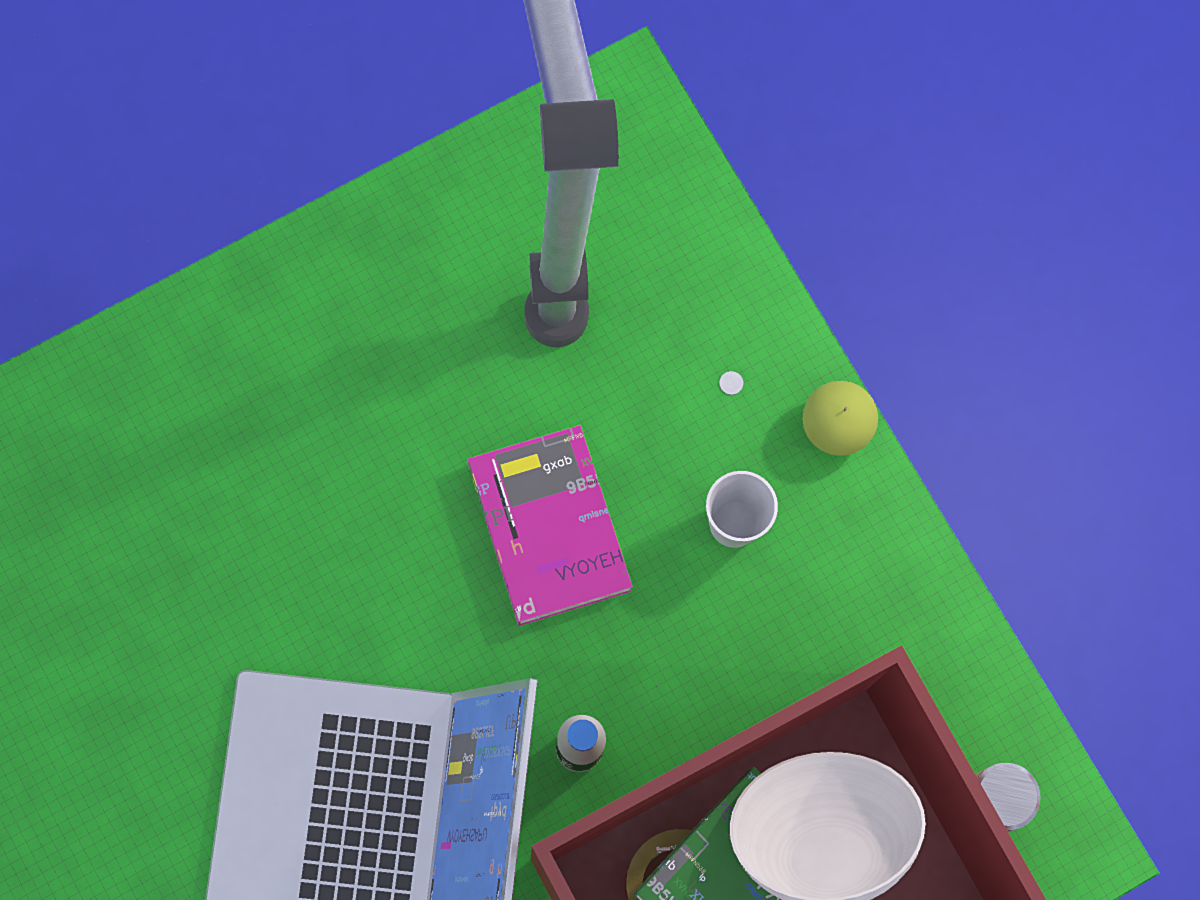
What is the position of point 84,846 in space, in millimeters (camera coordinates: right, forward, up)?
(-522, 2544, -402)

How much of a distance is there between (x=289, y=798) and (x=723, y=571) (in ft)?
1.657

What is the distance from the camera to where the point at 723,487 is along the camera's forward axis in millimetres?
2579

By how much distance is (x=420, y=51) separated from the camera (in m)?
3.733

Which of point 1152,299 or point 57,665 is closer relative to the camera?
point 57,665

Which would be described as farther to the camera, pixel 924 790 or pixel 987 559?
pixel 987 559

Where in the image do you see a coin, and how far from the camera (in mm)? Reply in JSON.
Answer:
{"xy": [731, 383], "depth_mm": 2669}

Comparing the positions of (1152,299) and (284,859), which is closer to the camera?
(284,859)

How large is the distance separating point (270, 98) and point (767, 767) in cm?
155.7

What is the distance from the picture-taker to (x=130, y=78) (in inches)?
146.02

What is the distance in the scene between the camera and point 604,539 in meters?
2.599

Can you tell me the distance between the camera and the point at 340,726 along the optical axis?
256.6 centimetres

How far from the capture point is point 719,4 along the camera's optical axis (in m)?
3.765

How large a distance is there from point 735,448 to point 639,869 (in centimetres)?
46.6

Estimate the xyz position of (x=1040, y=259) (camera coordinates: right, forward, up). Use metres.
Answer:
(0.648, 3.694, 0.280)

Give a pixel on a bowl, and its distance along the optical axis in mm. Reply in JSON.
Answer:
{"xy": [827, 828], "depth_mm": 2413}

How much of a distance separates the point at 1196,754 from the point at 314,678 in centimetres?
150.2

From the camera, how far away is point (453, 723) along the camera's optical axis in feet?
8.387

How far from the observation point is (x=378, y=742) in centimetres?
256.3
